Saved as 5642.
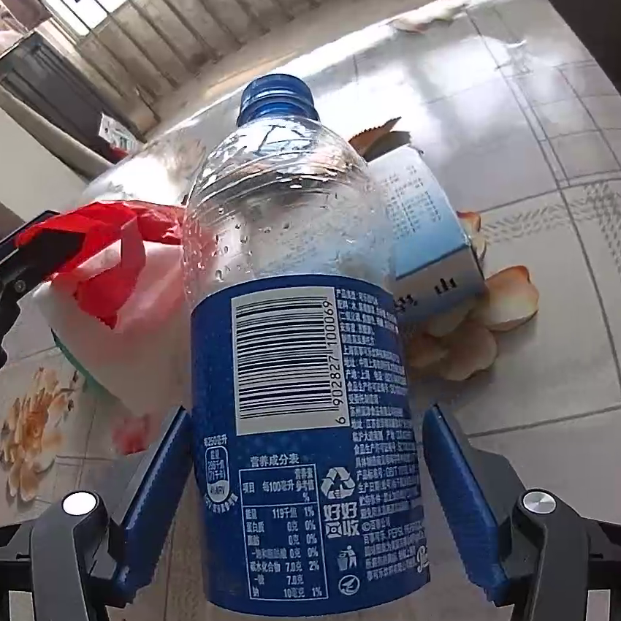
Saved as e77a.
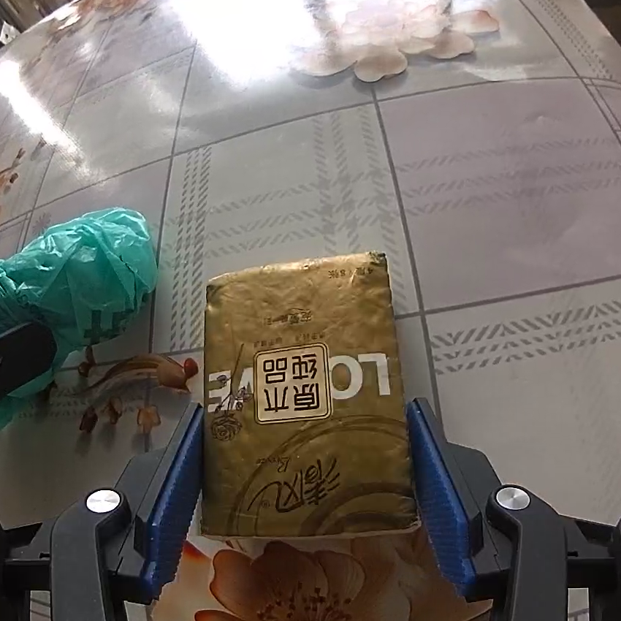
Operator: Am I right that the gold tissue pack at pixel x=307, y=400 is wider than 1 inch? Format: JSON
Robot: {"answer": true}
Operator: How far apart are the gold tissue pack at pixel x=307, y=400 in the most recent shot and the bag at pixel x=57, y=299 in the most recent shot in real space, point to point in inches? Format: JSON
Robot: {"answer_in": 3.6}
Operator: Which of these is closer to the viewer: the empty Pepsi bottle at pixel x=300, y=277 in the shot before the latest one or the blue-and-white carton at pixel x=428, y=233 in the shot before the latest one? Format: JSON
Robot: {"answer": "empty Pepsi bottle"}
